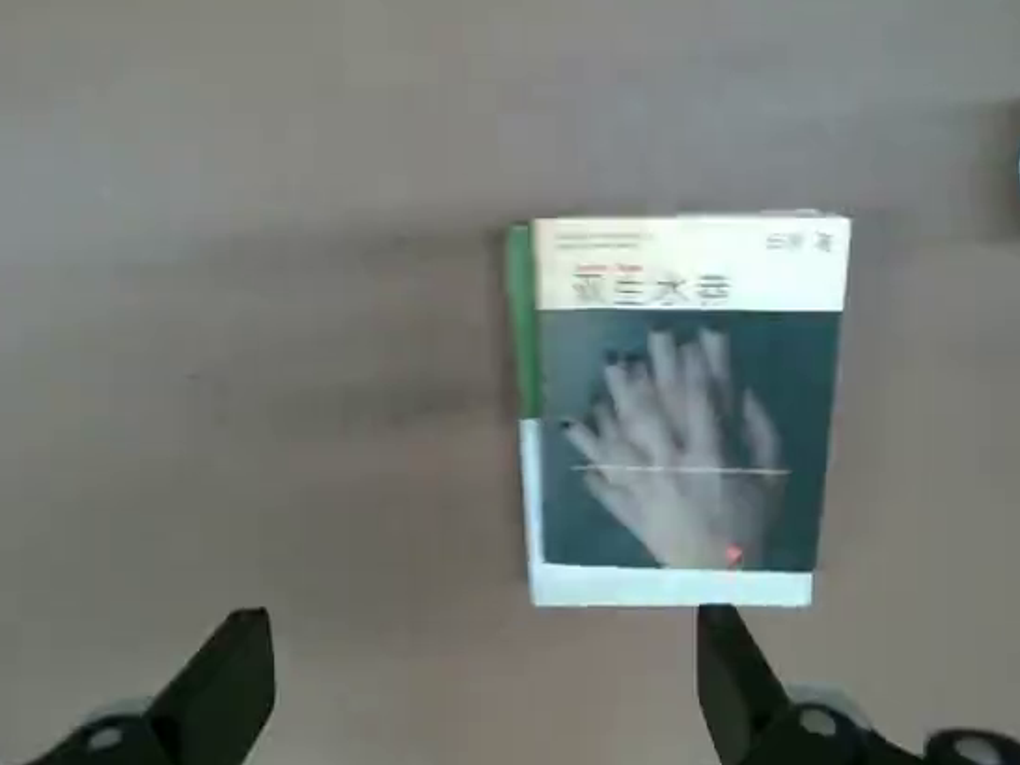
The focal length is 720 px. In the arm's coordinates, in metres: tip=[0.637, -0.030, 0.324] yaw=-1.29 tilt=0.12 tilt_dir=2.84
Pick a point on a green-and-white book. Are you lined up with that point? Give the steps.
Green-and-white book: at (526, 353)
Going straight down, the gripper lands at: (548, 350)
Gap right in the image ≈ -0.014 m
Gap up in the image ≈ -0.004 m
Image right, in the arm's axes = (cos(yaw), sin(yaw)) = (cos(-1.29), sin(-1.29)) = (0.277, -0.961)
Image up, in the arm's axes = (-sin(yaw), cos(yaw)) = (0.961, 0.277)
Move = gap right × image right + gap up × image up = -0.014 × (0.277, -0.961) + (-0.004) × (0.961, 0.277) = (-0.008, 0.012) m
Goal = tip + move = (0.637, -0.030) + (-0.008, 0.012) = (0.629, -0.018) m
Length of the move = √((-0.008)² + 0.012²) = 0.014 m
Lined up (within 0.02 m)? 0.014 < 0.02, so yes
